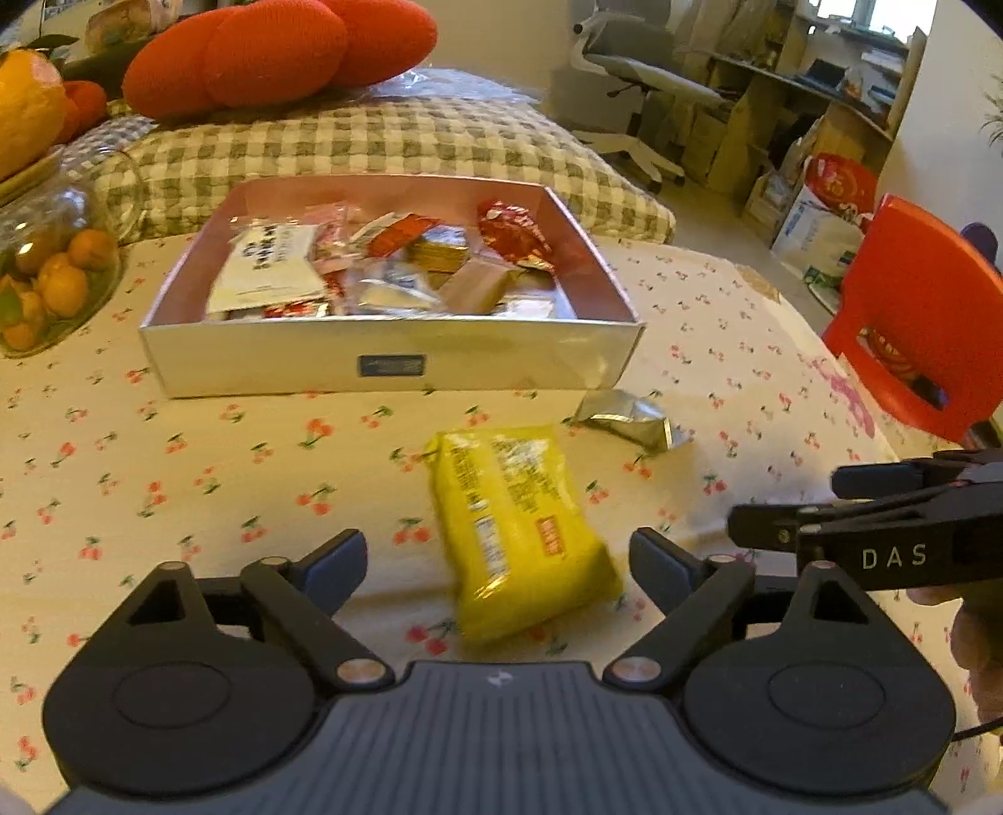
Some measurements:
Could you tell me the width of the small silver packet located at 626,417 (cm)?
2.1
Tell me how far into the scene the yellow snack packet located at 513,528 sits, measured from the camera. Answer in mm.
140
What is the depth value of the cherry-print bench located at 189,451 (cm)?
16.6
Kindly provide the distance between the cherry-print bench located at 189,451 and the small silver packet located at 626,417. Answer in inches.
7.5
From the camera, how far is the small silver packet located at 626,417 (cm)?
20.0
